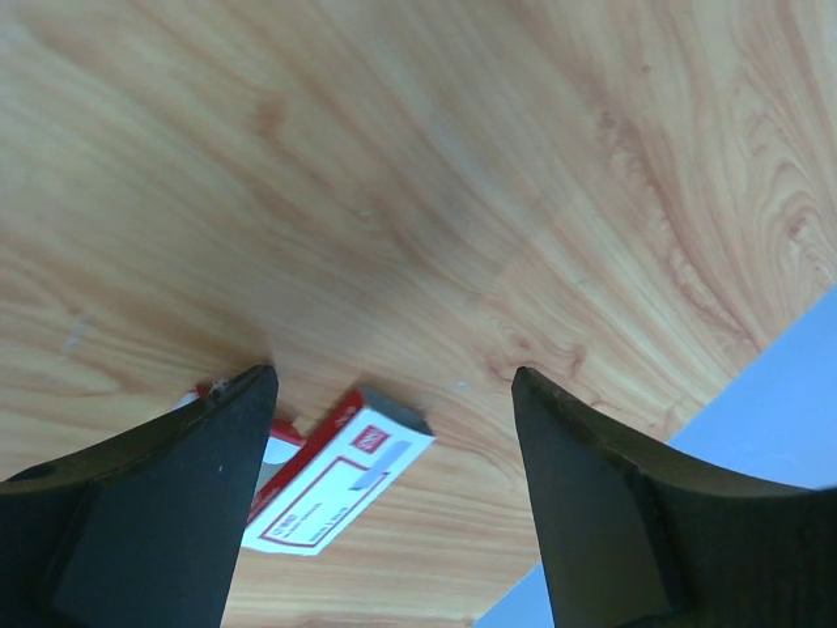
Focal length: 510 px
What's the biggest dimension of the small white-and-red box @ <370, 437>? Approximately 7.2 centimeters
